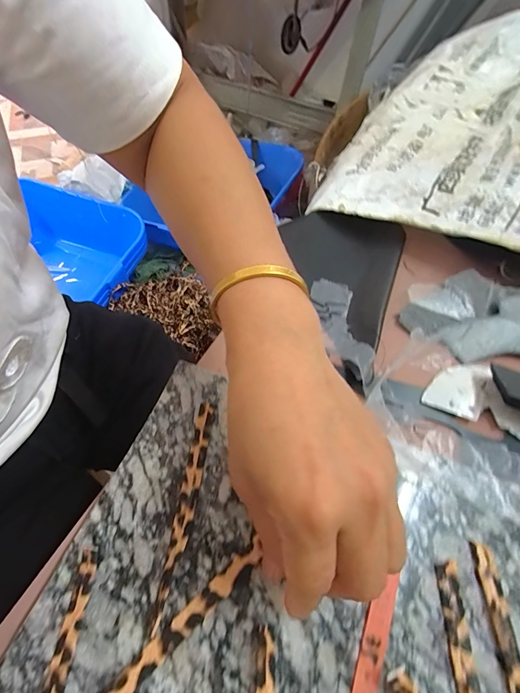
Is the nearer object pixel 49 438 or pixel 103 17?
pixel 103 17

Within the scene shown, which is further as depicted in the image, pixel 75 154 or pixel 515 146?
pixel 75 154

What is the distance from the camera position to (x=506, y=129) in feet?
1.333

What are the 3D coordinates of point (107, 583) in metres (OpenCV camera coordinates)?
(-0.087, 0.135, 0.172)

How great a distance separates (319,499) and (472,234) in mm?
301

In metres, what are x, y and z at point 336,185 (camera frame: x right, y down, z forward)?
(0.077, -0.168, 0.392)

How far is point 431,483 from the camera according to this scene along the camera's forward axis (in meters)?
0.219

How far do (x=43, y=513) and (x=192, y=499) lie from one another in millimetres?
201

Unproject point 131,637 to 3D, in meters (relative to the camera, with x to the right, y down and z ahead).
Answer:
(-0.069, 0.156, 0.160)

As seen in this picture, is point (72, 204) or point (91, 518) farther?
point (72, 204)

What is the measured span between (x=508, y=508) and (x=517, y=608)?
53 millimetres

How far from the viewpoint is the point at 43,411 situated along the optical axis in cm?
28.6

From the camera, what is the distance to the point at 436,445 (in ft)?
0.763

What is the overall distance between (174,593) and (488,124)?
54.7 cm

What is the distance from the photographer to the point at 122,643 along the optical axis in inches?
6.23

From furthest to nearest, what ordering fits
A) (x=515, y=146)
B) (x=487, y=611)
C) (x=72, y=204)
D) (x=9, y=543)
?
1. (x=72, y=204)
2. (x=515, y=146)
3. (x=9, y=543)
4. (x=487, y=611)

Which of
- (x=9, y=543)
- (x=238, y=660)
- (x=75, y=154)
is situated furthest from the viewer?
(x=75, y=154)

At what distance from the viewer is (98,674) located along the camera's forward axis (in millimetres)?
150

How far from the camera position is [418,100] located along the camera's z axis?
48.6 centimetres

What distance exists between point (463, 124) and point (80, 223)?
1.104 meters

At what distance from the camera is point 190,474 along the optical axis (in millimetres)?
208

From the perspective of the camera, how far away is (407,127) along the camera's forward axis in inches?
17.61

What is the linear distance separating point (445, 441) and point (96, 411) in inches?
12.54
